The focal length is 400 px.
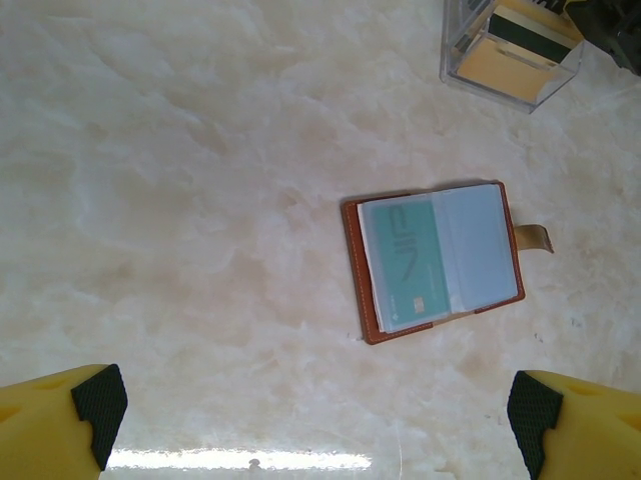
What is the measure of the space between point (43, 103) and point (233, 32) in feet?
0.41

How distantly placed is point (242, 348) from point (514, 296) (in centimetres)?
22.5

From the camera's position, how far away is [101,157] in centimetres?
22.6

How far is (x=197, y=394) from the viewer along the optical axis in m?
0.24

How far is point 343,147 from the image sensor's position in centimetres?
28.7

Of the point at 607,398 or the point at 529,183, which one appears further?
the point at 529,183

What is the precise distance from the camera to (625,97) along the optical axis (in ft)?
1.39

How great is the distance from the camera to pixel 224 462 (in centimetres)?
23.9

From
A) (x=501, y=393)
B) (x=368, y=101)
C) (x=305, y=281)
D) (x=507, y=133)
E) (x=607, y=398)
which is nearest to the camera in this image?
(x=607, y=398)

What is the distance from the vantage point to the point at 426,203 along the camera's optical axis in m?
0.30

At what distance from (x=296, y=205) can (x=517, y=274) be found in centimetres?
19.9

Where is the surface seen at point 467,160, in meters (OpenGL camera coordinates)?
(0.129, 0.070, -0.331)

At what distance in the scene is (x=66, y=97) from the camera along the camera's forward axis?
0.22 metres

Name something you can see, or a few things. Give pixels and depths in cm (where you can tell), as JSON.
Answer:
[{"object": "teal credit card", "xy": [406, 255], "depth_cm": 28.9}, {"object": "card holder", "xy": [436, 262], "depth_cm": 29.7}, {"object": "clear stepped box", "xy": [511, 51]}]

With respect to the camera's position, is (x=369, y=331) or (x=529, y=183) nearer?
(x=369, y=331)

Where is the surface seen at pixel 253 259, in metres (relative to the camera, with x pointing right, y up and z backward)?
(-0.039, -0.010, -0.256)

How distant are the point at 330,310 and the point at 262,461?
10.5 centimetres

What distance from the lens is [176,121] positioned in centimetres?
24.4
